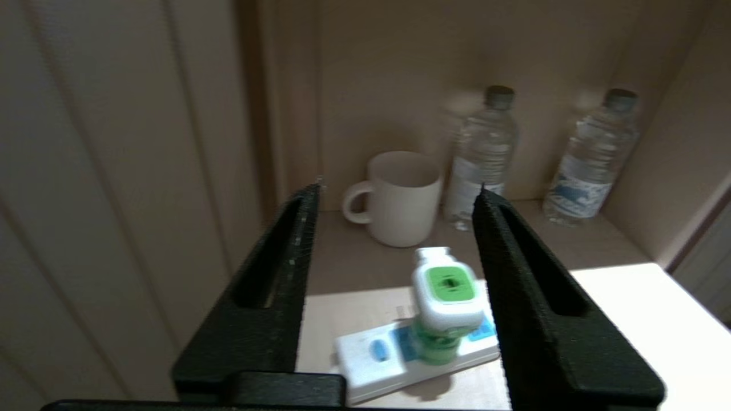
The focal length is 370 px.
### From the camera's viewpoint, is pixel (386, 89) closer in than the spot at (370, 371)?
no

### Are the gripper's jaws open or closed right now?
The gripper is open.

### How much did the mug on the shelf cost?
Can't tell from the photo.

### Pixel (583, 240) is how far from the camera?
approx. 0.507 m

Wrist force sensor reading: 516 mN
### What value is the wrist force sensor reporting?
516 mN

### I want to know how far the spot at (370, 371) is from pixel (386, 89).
approx. 0.309 m

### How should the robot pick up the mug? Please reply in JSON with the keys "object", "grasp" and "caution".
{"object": "mug", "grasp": "hold it by the handle or the rim", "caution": "grip gently and keep it upright in case it is breakable or has something in it"}

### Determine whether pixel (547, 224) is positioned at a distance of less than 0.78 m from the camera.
yes

